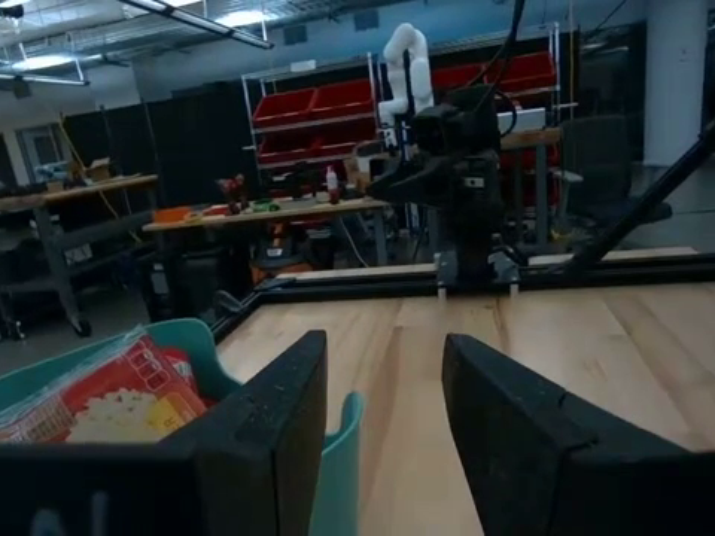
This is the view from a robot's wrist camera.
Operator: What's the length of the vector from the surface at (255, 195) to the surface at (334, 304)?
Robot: Roughly 2.9 meters.
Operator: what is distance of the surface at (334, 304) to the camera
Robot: Roughly 0.8 meters.
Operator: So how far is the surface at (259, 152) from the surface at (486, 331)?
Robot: Roughly 3.7 meters.
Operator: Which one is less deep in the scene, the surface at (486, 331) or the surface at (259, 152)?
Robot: The surface at (486, 331).
